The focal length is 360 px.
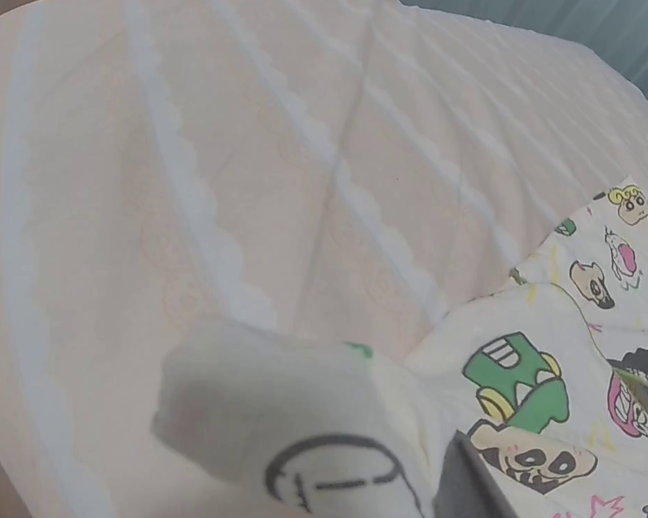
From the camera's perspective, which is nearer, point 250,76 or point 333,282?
point 333,282

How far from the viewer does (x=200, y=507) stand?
0.099m

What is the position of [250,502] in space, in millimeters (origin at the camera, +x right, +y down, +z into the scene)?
(-26, 73, 102)

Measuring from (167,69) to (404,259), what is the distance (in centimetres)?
17.9

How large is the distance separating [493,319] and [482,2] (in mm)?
1783

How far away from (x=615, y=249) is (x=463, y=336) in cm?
19.5

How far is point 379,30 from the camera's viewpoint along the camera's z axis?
339 mm

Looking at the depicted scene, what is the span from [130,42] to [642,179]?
0.561 metres

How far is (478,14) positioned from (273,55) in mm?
1654

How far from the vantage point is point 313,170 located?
189 millimetres

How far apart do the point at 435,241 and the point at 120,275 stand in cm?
14.4

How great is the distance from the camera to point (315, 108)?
0.730 ft

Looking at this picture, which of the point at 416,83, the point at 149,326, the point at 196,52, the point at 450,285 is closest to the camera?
the point at 149,326

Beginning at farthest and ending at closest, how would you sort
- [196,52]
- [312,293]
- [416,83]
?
[416,83]
[196,52]
[312,293]

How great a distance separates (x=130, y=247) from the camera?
5.48 inches

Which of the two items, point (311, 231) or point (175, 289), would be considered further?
point (311, 231)

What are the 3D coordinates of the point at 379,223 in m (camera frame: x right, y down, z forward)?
(0.027, -0.018, 0.181)

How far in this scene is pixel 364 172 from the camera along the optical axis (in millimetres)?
201

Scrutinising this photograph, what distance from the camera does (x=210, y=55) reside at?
0.227 meters

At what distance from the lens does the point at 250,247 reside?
6.04 inches

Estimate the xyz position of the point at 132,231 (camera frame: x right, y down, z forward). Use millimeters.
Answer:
(-77, -10, 143)

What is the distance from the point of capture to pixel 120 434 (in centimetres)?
10.5

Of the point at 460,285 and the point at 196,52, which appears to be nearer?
the point at 460,285
